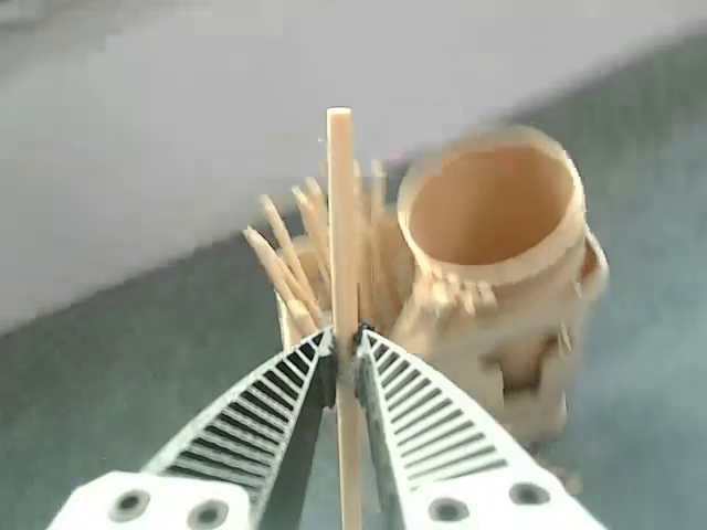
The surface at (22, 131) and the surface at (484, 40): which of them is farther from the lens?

The surface at (484, 40), it's more distant.

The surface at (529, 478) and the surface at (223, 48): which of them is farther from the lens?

The surface at (223, 48), it's more distant.

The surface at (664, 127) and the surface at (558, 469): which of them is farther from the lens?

The surface at (664, 127), it's more distant.

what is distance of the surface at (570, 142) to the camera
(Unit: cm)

The surface at (570, 142) sits about 48.8 centimetres away.

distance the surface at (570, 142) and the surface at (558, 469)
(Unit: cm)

Around 31.2 centimetres.

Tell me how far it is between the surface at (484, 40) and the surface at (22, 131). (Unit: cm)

Around 38.5 centimetres.

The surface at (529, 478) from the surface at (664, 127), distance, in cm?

That's roughly 50.2 centimetres.

